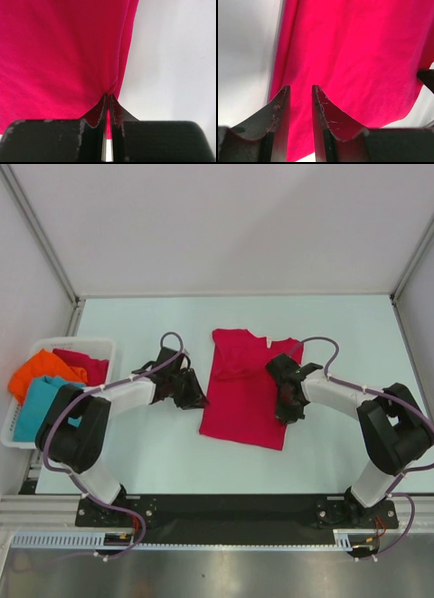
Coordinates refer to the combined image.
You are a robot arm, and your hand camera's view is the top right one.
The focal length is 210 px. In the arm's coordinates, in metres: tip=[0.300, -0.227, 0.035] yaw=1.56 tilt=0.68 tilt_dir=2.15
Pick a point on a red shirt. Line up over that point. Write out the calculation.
Red shirt: at (361, 40)
Going straight down, the gripper lands at: (289, 78)
Error right in the picture ~ 0.077 m
Error up in the picture ~ 0.010 m
Picture right, in the arm's axes = (cos(yaw), sin(yaw)) = (cos(1.56), sin(1.56)) = (0.011, 1.000)
Picture up, in the arm's axes = (-sin(yaw), cos(yaw)) = (-1.000, 0.011)
Move = error right * picture right + error up * picture up = 0.077 * (0.011, 1.000) + 0.010 * (-1.000, 0.011) = (-0.009, 0.077) m
Target = tip + move = (0.300, -0.227) + (-0.009, 0.077) = (0.291, -0.150) m
Length of the move = sqrt((-0.009)**2 + 0.077**2) = 0.078 m
Lined up already (within 0.02 m)? 0.078 >= 0.02, so no
